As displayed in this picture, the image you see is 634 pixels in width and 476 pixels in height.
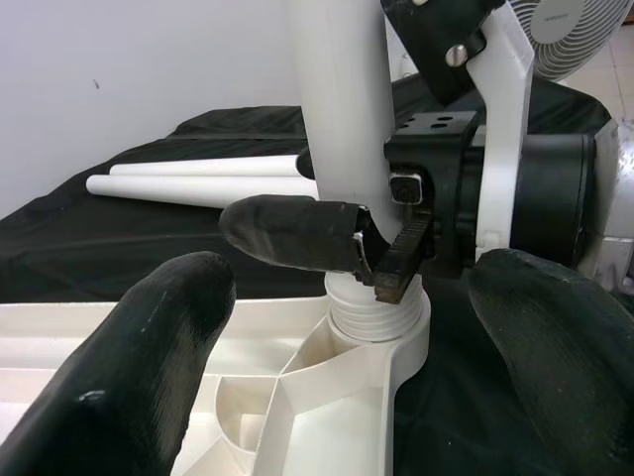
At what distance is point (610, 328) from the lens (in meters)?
0.061

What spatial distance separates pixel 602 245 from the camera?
0.398 feet

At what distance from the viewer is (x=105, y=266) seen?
0.299 metres

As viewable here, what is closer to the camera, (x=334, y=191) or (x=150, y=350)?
(x=150, y=350)

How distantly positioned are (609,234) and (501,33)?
0.220ft

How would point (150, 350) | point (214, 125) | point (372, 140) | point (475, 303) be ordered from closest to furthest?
1. point (150, 350)
2. point (475, 303)
3. point (372, 140)
4. point (214, 125)

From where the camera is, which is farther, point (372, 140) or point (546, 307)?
point (372, 140)

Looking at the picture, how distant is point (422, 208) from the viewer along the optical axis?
143mm

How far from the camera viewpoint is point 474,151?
0.430ft

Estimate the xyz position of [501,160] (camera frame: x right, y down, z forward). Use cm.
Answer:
(5.4, -2.3, 12.1)

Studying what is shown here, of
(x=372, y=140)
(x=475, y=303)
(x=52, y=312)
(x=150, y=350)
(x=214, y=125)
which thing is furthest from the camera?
(x=214, y=125)

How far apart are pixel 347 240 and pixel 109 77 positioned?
19.84 inches

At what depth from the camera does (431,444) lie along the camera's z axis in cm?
15.8

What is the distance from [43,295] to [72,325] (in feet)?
0.333

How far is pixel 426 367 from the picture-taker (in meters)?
0.188

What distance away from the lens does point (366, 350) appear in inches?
6.57

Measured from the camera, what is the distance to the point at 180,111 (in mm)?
598

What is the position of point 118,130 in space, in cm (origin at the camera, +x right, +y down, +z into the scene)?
(-26.4, -13.8, 51.5)

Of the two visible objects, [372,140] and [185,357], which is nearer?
[185,357]

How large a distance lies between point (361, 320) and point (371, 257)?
0.043m

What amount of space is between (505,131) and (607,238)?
4.5 centimetres

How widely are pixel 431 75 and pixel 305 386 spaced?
125 millimetres

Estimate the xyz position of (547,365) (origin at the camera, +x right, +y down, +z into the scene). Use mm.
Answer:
(39, 23, 70)
